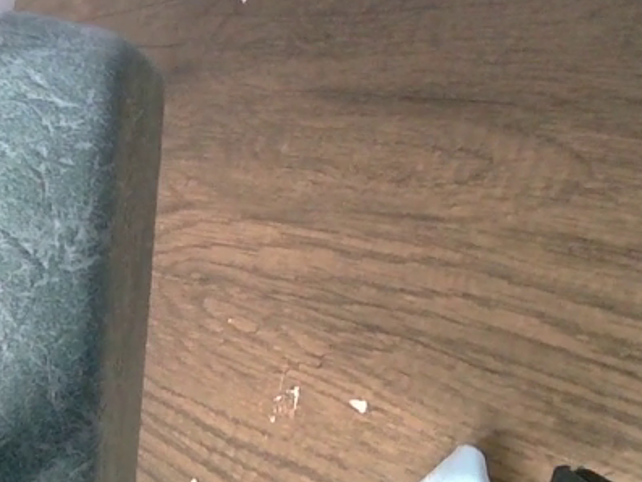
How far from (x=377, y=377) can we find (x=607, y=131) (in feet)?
0.405

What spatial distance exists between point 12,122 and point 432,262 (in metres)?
0.197

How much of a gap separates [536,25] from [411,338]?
0.127 meters

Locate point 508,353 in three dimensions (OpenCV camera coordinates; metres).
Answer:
(0.066, 0.040, 0.229)

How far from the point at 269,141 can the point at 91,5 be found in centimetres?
27.6

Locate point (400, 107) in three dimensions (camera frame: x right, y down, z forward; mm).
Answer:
(33, -57, 282)

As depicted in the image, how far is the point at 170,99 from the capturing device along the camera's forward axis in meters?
0.403

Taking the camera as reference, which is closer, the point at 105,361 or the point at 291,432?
the point at 105,361

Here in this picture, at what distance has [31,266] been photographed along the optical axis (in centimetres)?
8.2

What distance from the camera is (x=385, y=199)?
0.277 meters

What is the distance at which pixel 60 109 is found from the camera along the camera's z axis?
8.0 centimetres

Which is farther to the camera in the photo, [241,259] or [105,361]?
[241,259]

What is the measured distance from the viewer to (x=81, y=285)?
0.083 metres

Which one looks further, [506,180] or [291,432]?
[291,432]

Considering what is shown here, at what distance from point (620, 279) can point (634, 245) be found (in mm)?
11

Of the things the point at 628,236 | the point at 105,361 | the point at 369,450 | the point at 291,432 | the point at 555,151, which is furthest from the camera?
the point at 291,432

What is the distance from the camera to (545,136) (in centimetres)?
23.6

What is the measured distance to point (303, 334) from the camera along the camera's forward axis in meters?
0.293

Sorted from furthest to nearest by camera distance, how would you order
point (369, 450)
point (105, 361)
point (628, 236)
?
point (369, 450)
point (628, 236)
point (105, 361)

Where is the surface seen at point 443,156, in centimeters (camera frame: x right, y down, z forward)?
(4.9, -3.4, 26.2)

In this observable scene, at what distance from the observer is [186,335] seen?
0.348 meters

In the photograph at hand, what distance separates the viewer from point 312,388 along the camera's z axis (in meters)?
0.283
